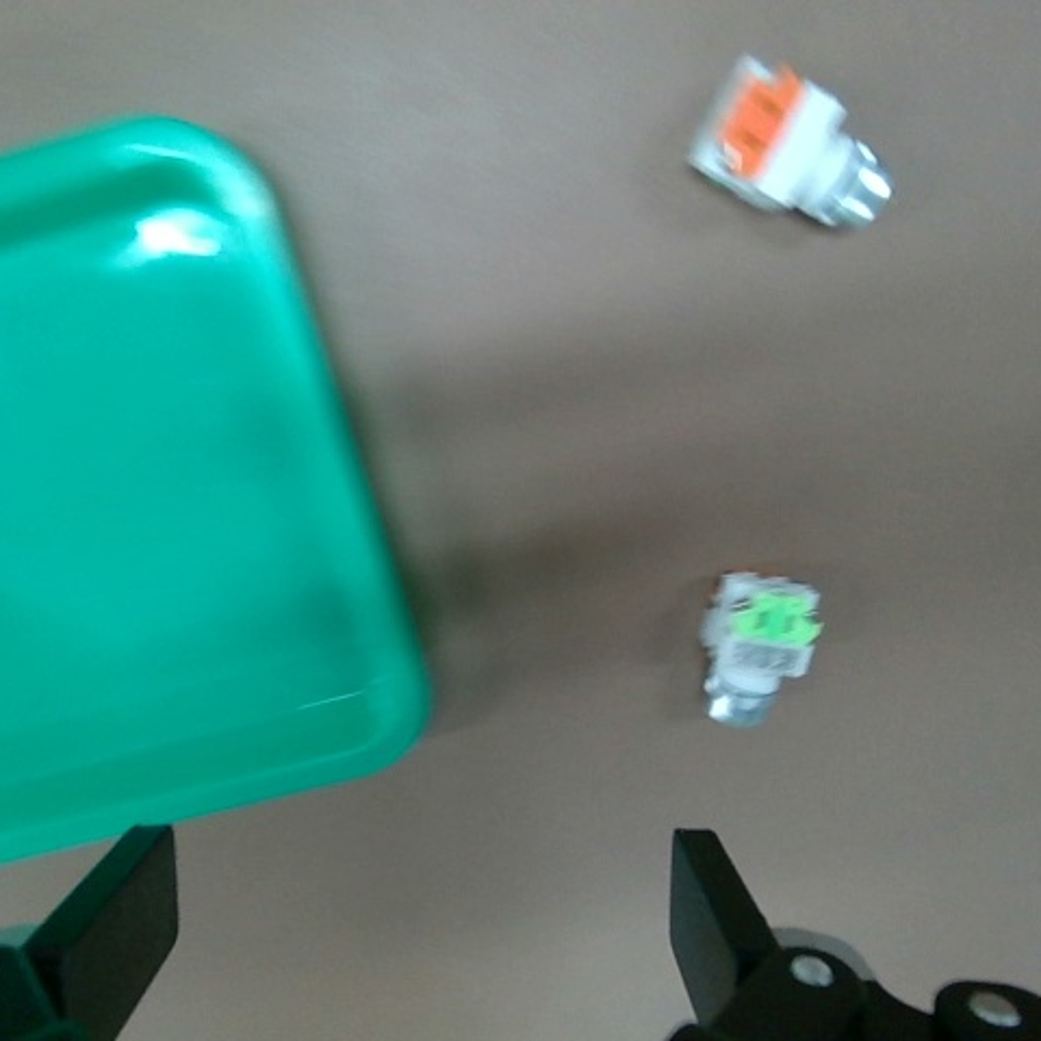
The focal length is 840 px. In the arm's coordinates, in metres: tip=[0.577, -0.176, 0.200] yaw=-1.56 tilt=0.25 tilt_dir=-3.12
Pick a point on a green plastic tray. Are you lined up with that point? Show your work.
Green plastic tray: at (90, 590)
Spot straight below the gripper: (452, 523)
Offset right in the image ~ -0.155 m
Offset up in the image ~ -0.025 m
Image right, in the arm's axes = (cos(yaw), sin(yaw)) = (cos(-1.56), sin(-1.56)) = (0.011, -1.000)
Image up, in the arm's axes = (-sin(yaw), cos(yaw)) = (1.000, 0.011)
Move = offset right * image right + offset up * image up = -0.155 * (0.011, -1.000) + (-0.025) * (1.000, 0.011) = (-0.027, 0.155) m
Target = tip + move = (0.577, -0.176) + (-0.027, 0.155) = (0.550, -0.021) m
Distance to move = sqrt((-0.027)**2 + 0.155**2) = 0.157 m
Lined up (within 0.02 m)? 0.157 >= 0.02, so no
